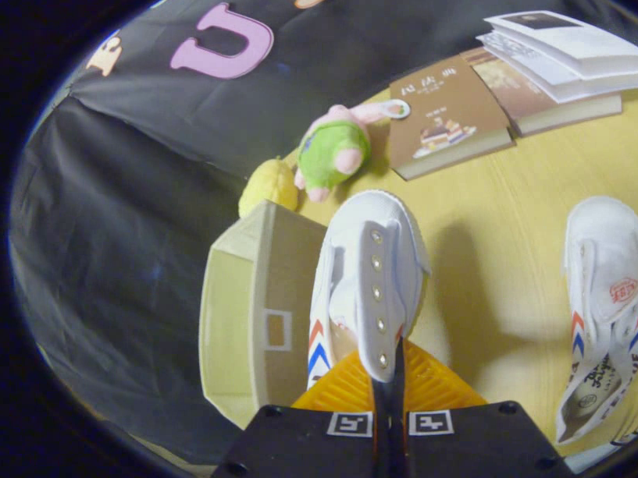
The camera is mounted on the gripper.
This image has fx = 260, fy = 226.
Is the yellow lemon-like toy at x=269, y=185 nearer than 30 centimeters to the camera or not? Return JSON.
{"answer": false}
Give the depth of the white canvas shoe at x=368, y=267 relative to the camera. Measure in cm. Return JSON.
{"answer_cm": 11.8}
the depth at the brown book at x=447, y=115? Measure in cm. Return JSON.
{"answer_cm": 27.7}
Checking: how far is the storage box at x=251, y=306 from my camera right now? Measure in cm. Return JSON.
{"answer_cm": 19.5}
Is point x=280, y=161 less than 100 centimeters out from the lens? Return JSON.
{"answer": true}
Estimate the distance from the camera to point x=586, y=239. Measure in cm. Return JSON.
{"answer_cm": 11.2}
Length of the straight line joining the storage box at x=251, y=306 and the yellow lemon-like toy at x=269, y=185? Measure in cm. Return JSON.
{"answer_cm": 38.2}
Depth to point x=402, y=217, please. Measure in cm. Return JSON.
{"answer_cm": 14.5}
